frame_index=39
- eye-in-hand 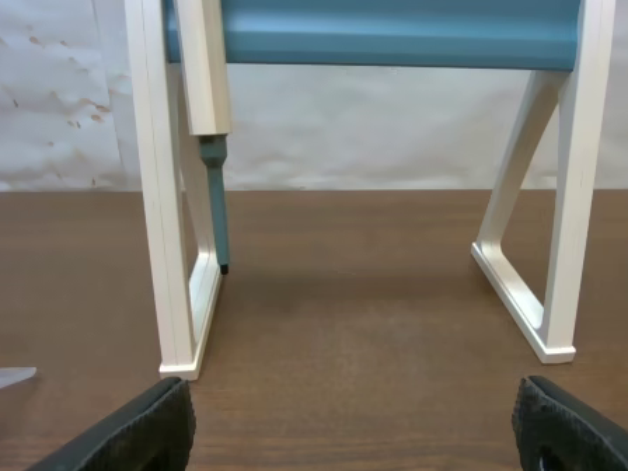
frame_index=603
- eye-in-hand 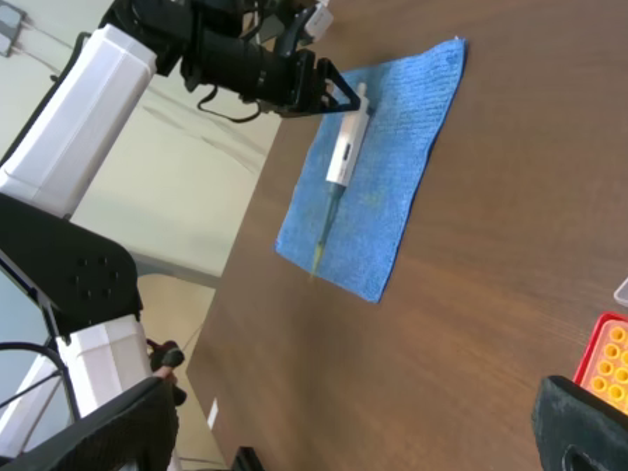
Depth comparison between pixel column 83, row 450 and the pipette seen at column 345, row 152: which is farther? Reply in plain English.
The pipette seen at column 345, row 152 is further away.
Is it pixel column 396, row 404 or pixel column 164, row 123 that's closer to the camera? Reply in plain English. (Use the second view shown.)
Pixel column 396, row 404, it seems.
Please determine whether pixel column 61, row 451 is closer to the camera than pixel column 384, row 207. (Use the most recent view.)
Yes
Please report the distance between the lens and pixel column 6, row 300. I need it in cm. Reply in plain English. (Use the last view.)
Depth: 136 cm.
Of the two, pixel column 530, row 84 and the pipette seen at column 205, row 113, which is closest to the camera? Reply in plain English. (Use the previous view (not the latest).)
Pretty sure it's the pipette seen at column 205, row 113.
